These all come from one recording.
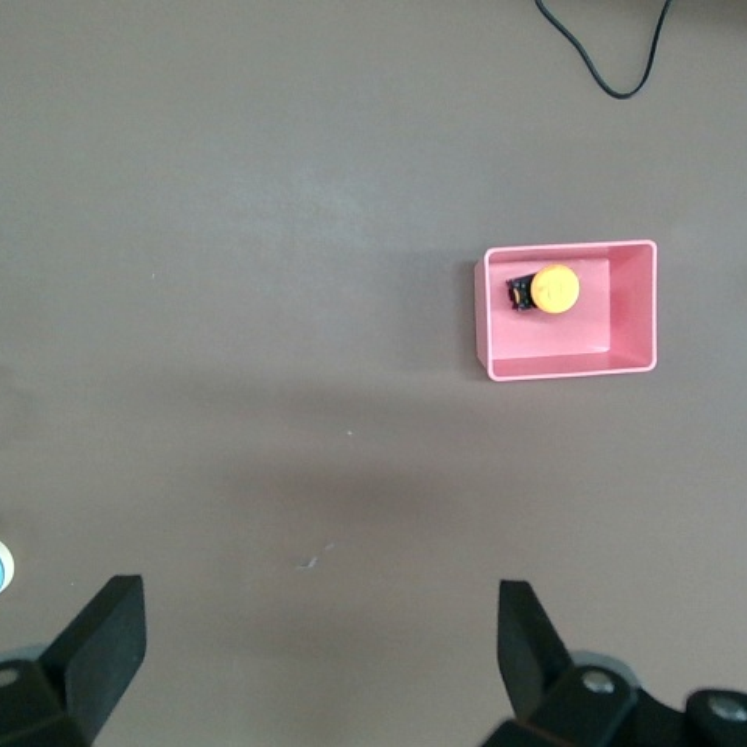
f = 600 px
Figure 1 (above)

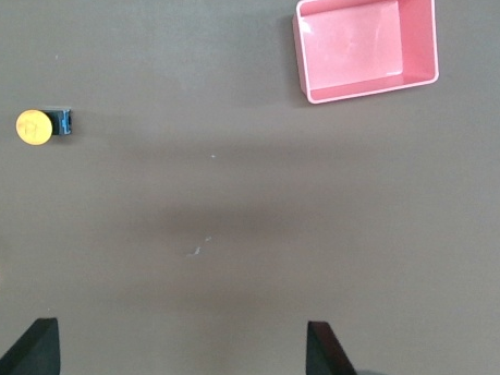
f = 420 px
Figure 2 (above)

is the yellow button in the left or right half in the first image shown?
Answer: right
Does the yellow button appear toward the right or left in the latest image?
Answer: left
